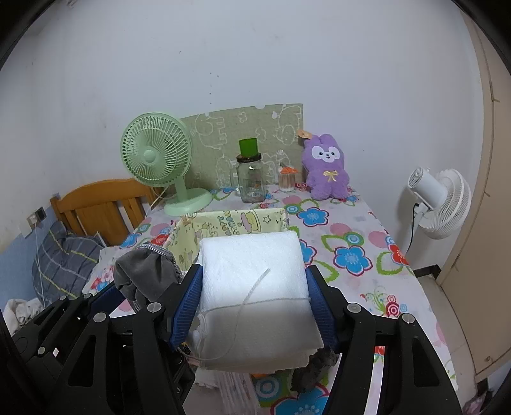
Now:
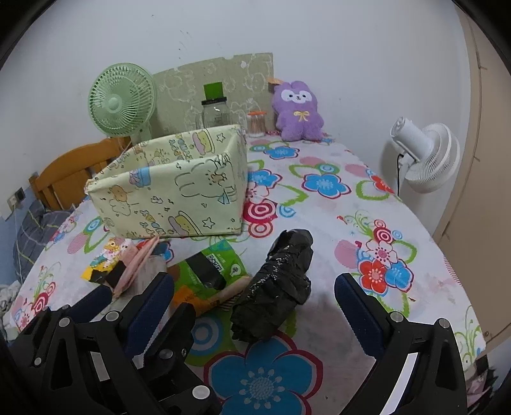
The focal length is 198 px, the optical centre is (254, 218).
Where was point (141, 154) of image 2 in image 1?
[189, 225]
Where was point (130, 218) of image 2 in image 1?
hidden
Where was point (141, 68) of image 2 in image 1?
[176, 121]
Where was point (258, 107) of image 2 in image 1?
[288, 159]
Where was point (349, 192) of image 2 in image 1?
[371, 267]
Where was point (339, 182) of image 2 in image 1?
[363, 256]
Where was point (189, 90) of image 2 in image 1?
[221, 138]
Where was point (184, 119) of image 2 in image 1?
[215, 166]
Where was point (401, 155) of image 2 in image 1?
[417, 205]
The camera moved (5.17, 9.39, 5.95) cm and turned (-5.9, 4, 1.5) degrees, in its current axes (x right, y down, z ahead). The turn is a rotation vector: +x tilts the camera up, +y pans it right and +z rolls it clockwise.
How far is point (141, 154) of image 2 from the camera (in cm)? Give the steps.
In image 1: (189, 225)
Lens distortion: too large to triangulate
Depth ≈ 29.6 cm
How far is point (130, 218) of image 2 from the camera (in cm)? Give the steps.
In image 1: hidden, so can't triangulate
Depth ≈ 20.9 cm
